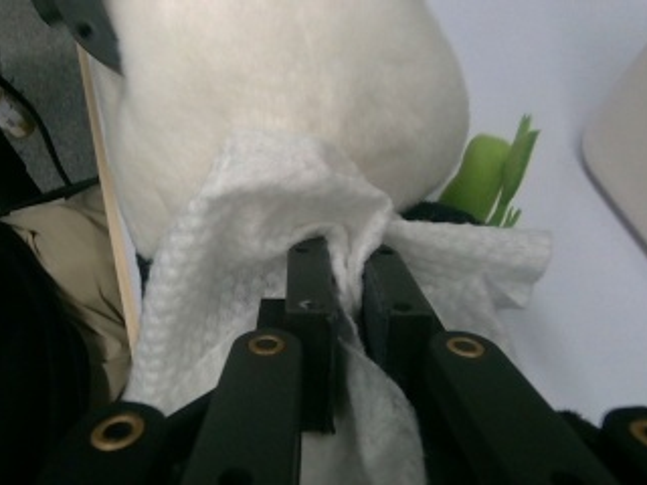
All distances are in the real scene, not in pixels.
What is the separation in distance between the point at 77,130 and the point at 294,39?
4.009 ft

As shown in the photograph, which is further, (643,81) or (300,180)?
(643,81)

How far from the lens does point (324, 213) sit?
4.49 inches

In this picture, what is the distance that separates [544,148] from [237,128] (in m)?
0.230

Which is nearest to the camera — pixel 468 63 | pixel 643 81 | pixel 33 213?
pixel 643 81

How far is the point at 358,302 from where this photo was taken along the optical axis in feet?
0.328

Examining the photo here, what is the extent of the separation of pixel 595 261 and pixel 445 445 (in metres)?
0.229

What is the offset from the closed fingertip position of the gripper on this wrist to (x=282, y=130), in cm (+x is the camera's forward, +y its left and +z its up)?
(0.1, 1.2, 3.8)

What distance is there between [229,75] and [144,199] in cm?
4.8

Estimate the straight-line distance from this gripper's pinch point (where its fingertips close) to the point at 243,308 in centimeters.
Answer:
2.7

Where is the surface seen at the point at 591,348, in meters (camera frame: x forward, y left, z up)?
(0.234, -0.138, -0.055)

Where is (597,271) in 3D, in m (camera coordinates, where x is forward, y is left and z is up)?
(0.249, -0.149, -0.016)

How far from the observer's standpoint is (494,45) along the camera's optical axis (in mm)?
310

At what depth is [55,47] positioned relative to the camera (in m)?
1.239

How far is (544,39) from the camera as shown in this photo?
310 millimetres

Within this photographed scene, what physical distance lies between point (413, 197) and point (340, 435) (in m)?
0.093

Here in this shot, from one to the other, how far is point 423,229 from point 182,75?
0.083 m

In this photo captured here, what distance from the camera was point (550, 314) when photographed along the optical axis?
24.2cm

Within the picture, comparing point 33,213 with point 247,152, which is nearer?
point 247,152

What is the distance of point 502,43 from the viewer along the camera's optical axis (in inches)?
12.22

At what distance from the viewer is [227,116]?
11.4 cm

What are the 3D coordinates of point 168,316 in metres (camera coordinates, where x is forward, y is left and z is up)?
(0.107, 0.039, -0.018)

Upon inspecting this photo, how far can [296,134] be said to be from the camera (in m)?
0.113

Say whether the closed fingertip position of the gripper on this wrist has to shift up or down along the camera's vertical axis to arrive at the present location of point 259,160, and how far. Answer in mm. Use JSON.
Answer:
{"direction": "up", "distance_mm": 28}

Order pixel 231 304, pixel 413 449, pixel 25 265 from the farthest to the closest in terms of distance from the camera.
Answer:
pixel 25 265
pixel 231 304
pixel 413 449

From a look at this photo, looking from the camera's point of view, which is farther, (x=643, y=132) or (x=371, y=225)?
(x=643, y=132)

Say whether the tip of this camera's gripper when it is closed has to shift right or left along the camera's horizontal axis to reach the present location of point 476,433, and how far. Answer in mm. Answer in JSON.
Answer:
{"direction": "right", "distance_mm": 17}
